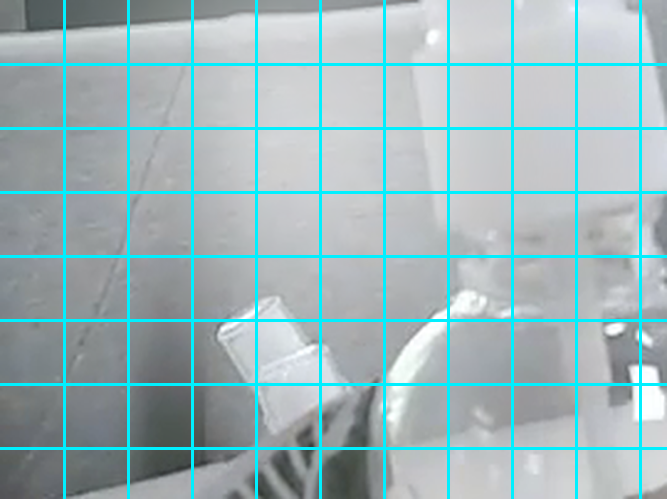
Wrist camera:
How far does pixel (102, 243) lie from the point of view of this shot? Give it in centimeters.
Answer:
It's roughly 52.2 cm from the lens.
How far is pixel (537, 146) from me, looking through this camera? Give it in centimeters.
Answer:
Approximately 9.2 cm.
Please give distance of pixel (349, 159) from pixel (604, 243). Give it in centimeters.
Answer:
About 41.2 cm apart.
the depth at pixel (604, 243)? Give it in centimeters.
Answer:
Approximately 9.7 cm.
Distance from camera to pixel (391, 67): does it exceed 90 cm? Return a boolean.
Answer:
false
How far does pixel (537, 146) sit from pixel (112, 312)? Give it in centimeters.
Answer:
Around 46.2 cm, point to point.
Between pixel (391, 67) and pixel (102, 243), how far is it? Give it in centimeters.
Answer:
That's roughly 15.1 cm.
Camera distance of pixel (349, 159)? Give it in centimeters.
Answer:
About 50.7 cm.
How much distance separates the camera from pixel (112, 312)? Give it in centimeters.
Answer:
Around 53.8 cm.
